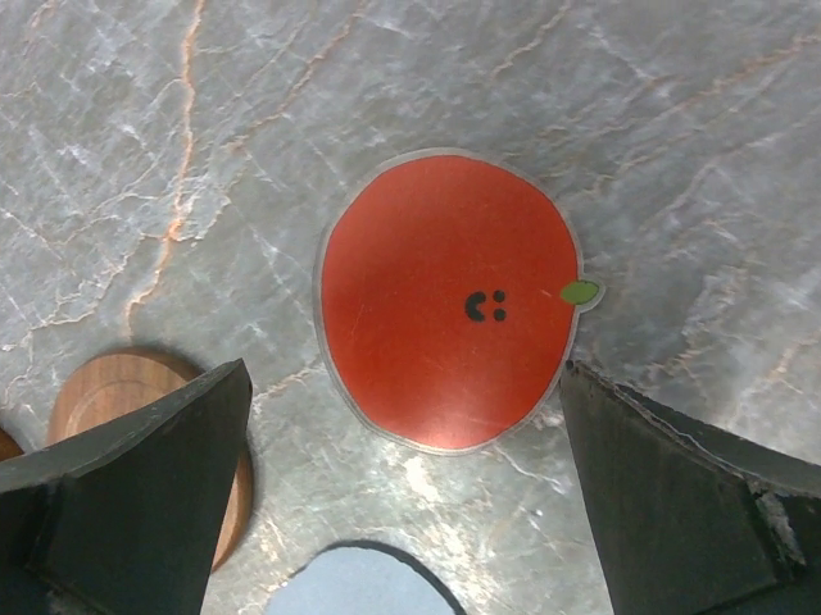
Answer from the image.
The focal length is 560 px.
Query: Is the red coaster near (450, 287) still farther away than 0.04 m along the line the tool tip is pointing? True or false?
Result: false
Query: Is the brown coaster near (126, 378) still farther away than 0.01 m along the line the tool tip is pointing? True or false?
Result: true
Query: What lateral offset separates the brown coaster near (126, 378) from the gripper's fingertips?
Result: 0.10 m left, approximately.
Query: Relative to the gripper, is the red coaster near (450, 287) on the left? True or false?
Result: false
